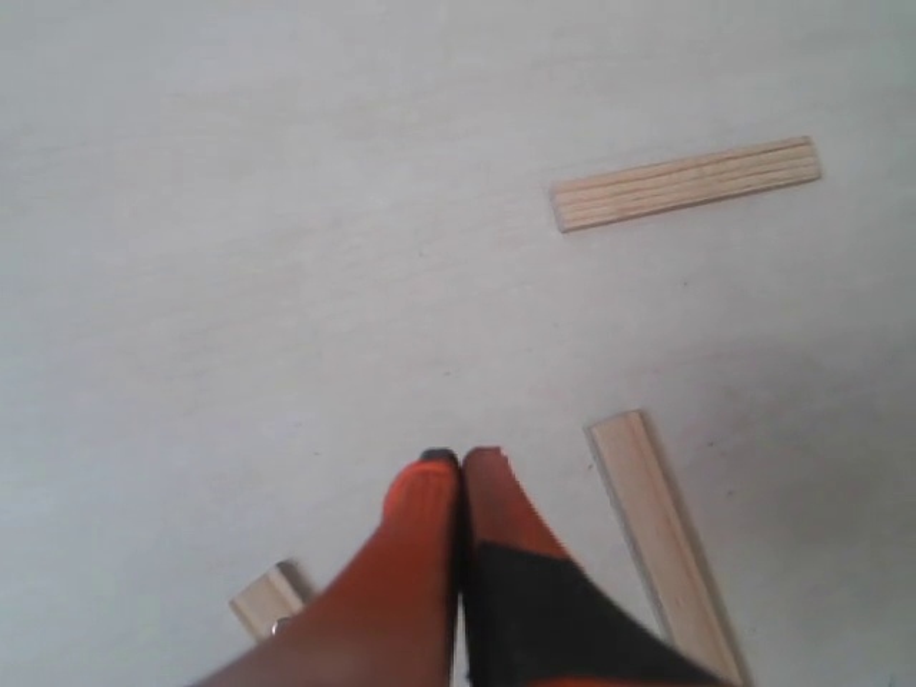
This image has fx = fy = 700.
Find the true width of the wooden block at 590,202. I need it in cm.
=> Roughly 1.9cm
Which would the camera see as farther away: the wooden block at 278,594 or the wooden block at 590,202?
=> The wooden block at 590,202
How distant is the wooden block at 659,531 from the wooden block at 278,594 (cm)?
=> Roughly 13.1cm
